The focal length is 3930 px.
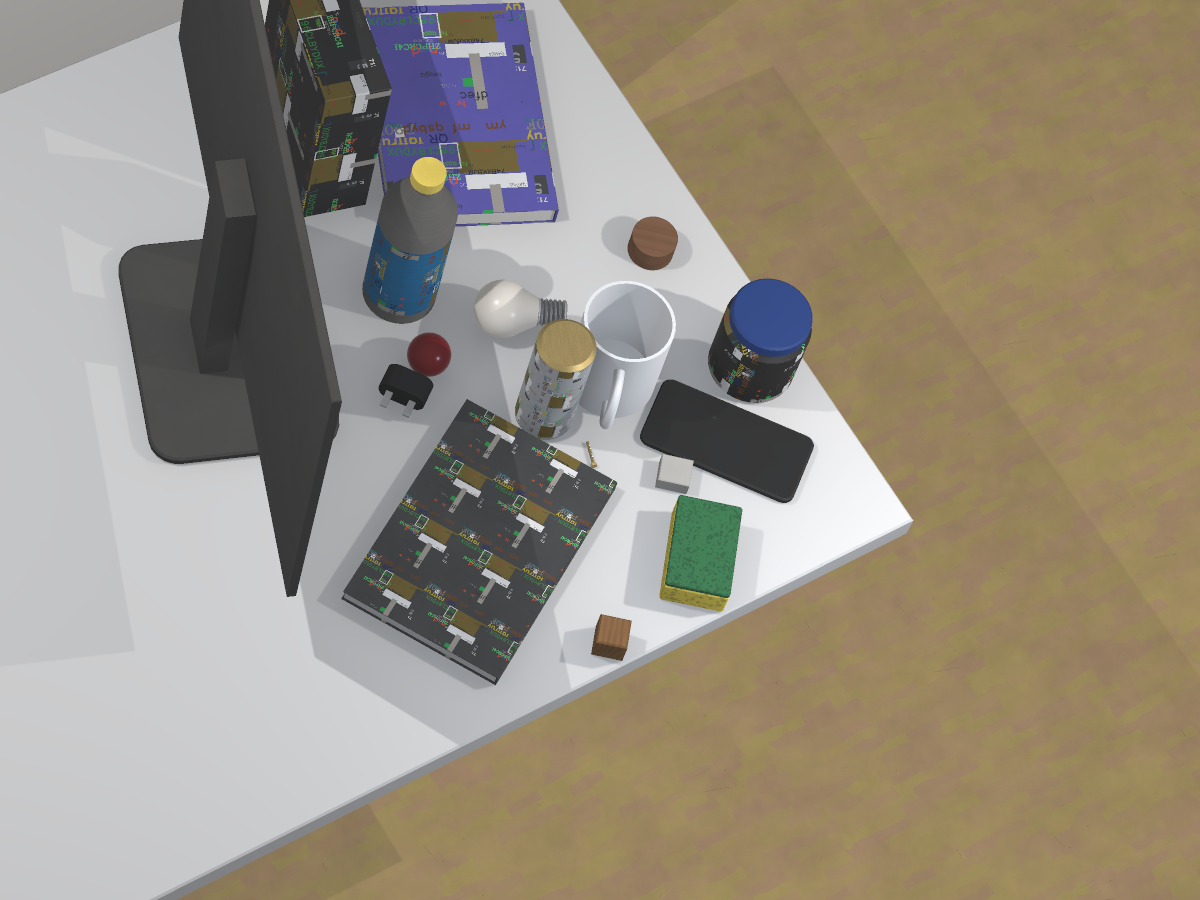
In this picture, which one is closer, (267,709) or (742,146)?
(267,709)

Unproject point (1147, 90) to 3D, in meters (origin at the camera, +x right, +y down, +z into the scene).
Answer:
(0.680, -0.446, 4.877)

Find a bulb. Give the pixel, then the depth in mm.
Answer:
[513,309], 3515 mm

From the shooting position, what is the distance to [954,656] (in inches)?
175.73

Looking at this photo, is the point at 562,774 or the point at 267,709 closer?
the point at 267,709

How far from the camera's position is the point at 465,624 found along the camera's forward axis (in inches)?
133.84

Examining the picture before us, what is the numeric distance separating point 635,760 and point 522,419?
92.1cm

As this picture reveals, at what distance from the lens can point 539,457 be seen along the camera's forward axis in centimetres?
348.8

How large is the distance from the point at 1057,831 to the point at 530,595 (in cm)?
115.7

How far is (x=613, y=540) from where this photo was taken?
3.479 metres

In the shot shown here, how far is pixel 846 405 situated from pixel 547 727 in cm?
56.0

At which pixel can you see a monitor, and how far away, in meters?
(238,291), 3.355 meters

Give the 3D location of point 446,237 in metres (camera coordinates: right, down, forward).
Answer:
(-0.134, -0.186, 3.431)

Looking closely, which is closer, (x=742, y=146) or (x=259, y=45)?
(x=259, y=45)

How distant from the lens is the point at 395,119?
3618 millimetres

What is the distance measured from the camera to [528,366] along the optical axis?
344.9cm

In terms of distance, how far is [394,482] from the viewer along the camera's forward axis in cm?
346.9

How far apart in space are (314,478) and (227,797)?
336 millimetres

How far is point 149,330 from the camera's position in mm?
3486
